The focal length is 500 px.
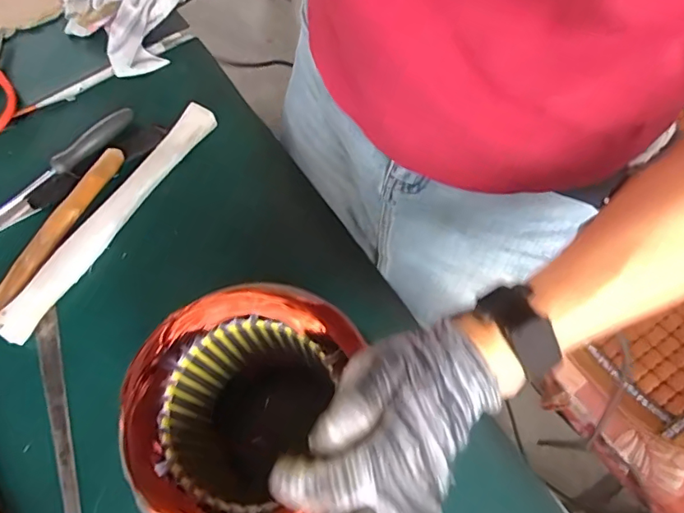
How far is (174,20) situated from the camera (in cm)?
62.4

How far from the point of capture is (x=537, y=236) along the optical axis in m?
0.416

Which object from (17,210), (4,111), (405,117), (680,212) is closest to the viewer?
(680,212)

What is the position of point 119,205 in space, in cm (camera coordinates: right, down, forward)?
(-22.7, -5.2, 49.9)

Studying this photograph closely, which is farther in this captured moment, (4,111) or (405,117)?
(4,111)

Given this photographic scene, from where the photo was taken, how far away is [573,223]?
0.403 metres

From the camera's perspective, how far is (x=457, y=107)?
1.063 ft

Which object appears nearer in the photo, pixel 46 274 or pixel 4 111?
pixel 46 274

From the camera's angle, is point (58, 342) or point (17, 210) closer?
point (58, 342)

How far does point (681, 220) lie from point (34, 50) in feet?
2.252

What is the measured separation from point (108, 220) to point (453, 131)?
13.71 inches

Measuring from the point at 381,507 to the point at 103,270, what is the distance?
37.4 cm

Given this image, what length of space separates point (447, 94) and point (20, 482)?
0.450 metres

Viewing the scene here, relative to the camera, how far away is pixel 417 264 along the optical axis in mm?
506

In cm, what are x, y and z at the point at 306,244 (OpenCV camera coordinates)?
(-3.5, -1.2, 47.8)

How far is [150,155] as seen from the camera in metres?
0.518

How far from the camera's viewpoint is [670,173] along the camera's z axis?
0.914 ft

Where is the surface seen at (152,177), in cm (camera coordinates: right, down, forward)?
(-19.8, -8.3, 51.3)

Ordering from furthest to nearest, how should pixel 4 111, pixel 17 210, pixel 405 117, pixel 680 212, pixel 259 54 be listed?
pixel 259 54 > pixel 4 111 > pixel 17 210 > pixel 405 117 > pixel 680 212

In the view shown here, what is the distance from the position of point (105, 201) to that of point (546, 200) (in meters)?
0.407

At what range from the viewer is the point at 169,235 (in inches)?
19.69

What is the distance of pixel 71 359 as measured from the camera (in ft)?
1.467

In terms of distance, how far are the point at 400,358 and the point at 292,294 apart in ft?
0.283
